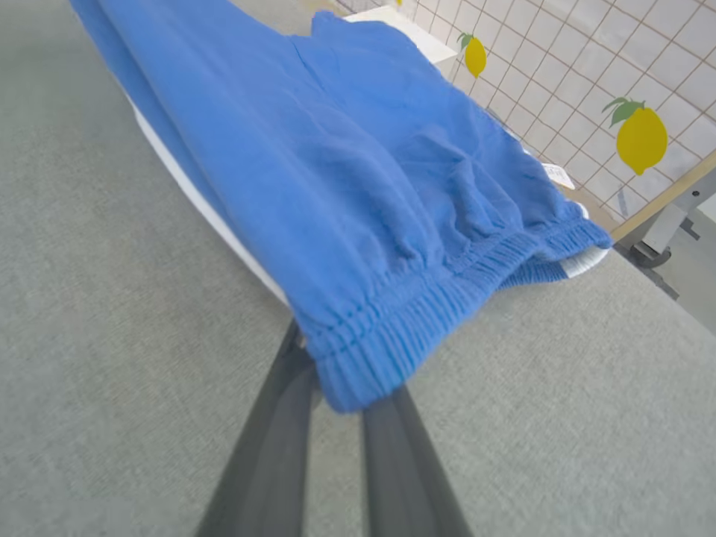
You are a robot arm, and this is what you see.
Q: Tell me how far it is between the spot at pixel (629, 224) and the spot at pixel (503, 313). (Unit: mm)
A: 643
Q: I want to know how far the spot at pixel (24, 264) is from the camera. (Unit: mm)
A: 169
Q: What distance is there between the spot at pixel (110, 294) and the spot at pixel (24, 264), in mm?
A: 50
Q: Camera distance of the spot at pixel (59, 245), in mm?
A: 176
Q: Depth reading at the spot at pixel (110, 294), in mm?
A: 169
